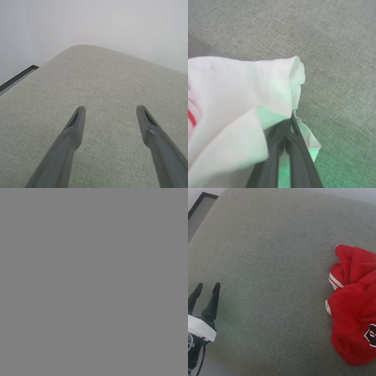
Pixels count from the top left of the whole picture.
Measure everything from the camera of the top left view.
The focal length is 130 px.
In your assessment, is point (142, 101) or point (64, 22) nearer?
point (142, 101)

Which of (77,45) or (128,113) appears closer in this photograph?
(128,113)

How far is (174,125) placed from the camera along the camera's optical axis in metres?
0.22

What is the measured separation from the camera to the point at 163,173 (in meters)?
0.06

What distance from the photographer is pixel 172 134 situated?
0.21 meters

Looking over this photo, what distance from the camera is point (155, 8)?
1.417ft

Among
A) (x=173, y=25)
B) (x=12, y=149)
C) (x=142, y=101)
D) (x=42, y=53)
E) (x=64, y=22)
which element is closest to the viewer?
(x=12, y=149)

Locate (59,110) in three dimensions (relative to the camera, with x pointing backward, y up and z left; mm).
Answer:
(-238, -30, 60)

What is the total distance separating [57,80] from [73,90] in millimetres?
51

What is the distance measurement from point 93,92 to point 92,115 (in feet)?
0.19

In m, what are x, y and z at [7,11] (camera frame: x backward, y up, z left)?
(-0.616, 0.382, 0.401)

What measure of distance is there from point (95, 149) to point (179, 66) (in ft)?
1.78

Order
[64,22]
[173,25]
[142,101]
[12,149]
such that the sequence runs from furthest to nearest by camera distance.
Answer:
[64,22], [173,25], [142,101], [12,149]

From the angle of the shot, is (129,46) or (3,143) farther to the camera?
(129,46)

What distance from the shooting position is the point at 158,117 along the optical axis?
232 mm

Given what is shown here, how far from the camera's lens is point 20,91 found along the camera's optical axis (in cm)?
27.4

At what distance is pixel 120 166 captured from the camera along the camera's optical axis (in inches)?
6.99

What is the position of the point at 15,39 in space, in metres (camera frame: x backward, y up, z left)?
(-0.720, 0.291, 0.419)

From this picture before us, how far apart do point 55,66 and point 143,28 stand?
38.4 cm

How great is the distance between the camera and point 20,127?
213mm

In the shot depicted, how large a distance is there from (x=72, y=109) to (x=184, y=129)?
0.21 meters

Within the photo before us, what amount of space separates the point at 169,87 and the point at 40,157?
0.31 meters

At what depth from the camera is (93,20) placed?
1.808 feet
